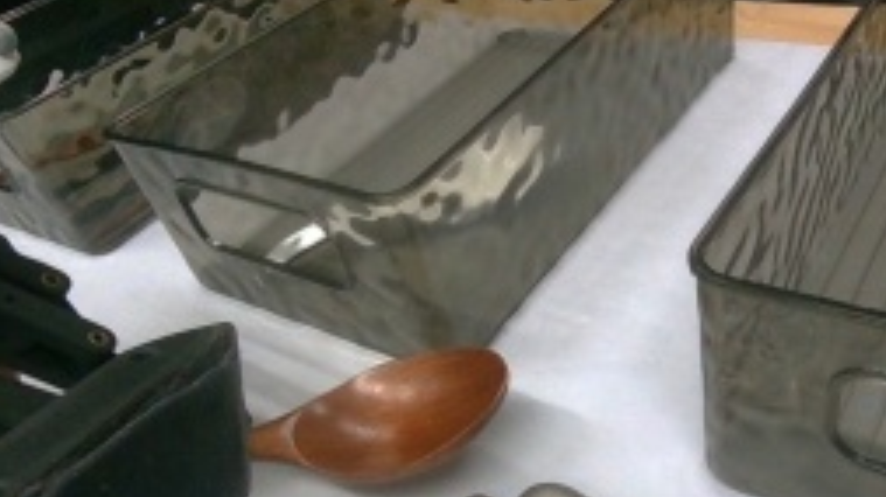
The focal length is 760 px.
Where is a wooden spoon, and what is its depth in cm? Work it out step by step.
Position in the image: (393, 425)
Endpoints: (307, 465), (504, 367)
Size in the image = √((504 − 307)² + (465 − 367)²) = 220 px
Physical size ≈ 6.2 cm
Depth = focal length × physical size / size in the image = 760 × 6.2 / 220 = 21.4 cm
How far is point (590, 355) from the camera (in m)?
0.260
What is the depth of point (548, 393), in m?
0.250
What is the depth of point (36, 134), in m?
0.329
